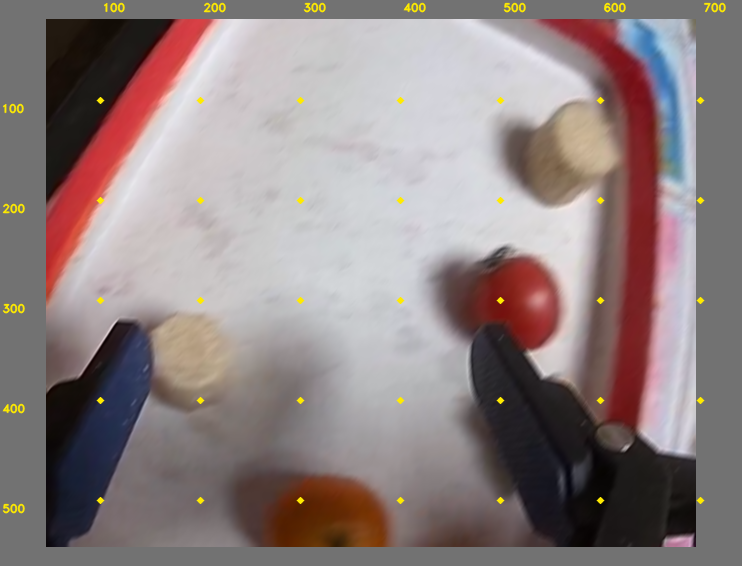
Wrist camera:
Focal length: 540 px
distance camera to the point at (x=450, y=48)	228 mm
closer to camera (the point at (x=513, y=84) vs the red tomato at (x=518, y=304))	the red tomato at (x=518, y=304)
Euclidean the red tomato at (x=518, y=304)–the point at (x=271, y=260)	83 mm
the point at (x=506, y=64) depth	235 mm
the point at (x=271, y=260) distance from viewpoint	177 mm
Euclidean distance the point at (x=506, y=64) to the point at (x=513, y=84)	12 mm
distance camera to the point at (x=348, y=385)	173 mm
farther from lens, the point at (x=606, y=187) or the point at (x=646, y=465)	the point at (x=606, y=187)
